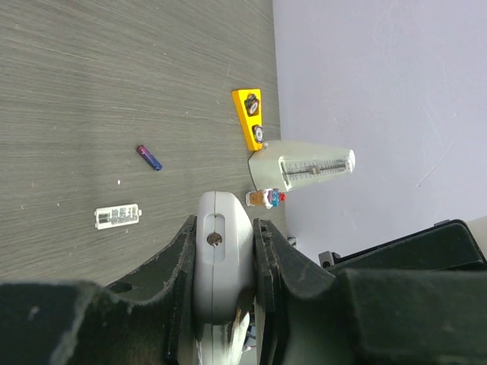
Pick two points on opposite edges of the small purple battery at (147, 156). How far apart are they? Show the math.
True size ≈ 4.5 cm
Opposite edges: (138, 146), (160, 170)
Size in pixels = √((160 − 138)² + (170 − 146)²) = 33 px
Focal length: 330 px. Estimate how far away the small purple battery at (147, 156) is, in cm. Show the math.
Distance from the camera = focal length × true size / size in pixels = 330 × 4.5 / 33 = 45.0 cm
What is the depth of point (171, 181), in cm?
48.3
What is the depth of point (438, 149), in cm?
71.1
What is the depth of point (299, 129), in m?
0.861
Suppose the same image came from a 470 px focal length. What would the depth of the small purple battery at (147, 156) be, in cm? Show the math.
Distance from the camera = focal length × true size / size in pixels = 470 × 4.5 / 33 = 64.1 cm
